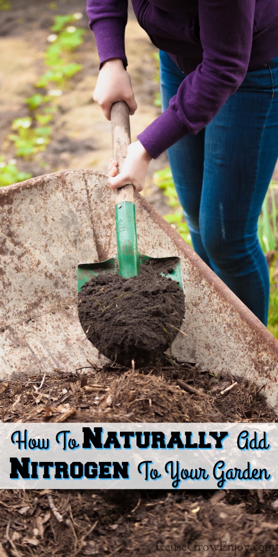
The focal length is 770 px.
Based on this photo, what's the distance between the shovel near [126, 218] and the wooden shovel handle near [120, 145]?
about 0.17 meters

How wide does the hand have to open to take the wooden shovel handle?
about 0.03 meters

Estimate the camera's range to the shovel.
about 1.58 meters

